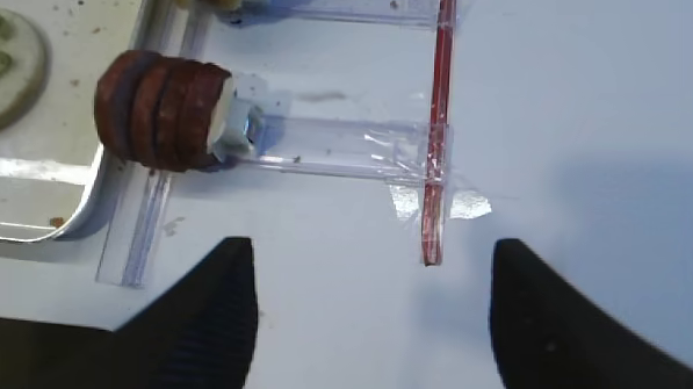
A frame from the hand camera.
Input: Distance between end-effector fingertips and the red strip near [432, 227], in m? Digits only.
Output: 0.22
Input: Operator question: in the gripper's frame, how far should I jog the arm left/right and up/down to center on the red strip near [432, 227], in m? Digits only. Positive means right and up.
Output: (0.04, -0.10)
